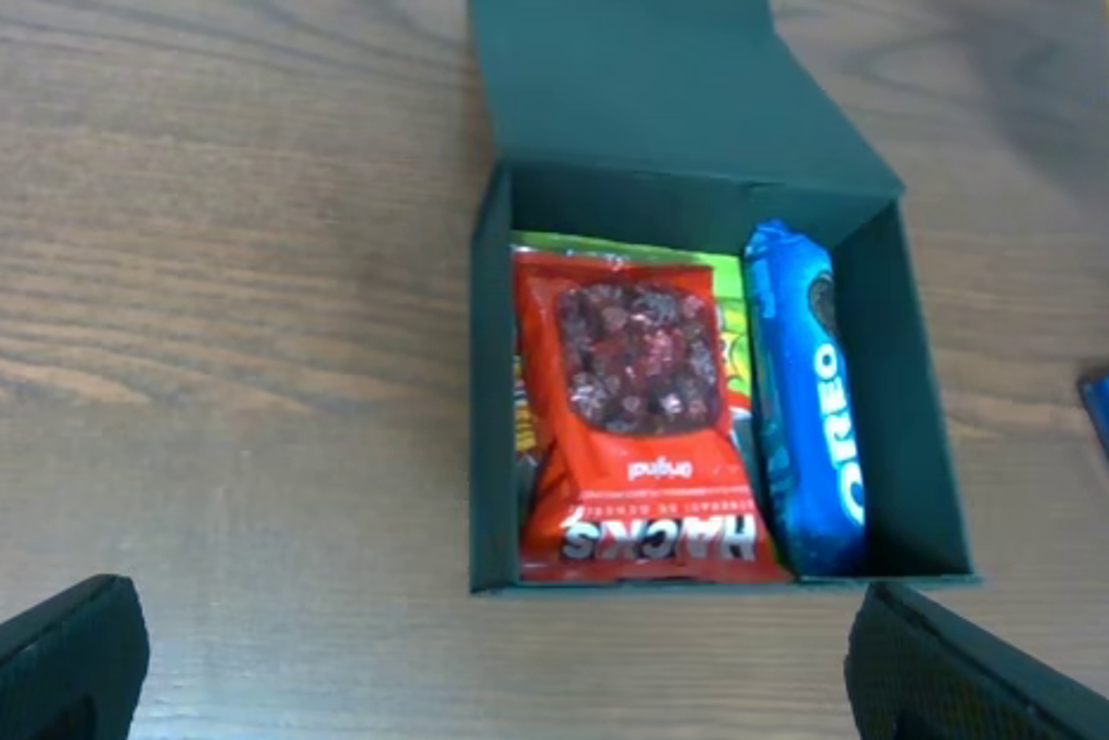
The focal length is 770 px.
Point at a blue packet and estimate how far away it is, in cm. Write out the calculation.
Position in the image: (813, 477)
Edges: (756, 404), (846, 393)
Size in the image = √((846 - 756)² + (404 - 393)²) = 91 px
Physical size ≈ 4.1 cm
Depth = focal length · physical size / size in the image = 770 · 4.1 / 91 = 34.7 cm
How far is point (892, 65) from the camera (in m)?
0.505
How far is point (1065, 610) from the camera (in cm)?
39.8
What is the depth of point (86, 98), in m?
0.397
